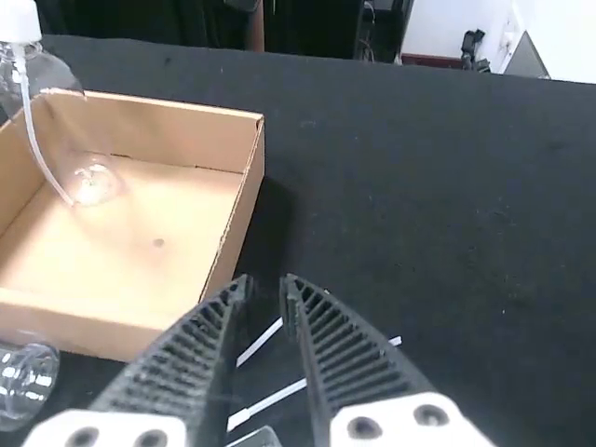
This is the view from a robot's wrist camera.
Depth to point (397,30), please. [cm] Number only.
172.6
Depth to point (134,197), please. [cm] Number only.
27.8
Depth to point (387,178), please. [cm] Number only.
29.7
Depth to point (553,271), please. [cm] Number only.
25.2
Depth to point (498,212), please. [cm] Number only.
28.0
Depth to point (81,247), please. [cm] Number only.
25.4
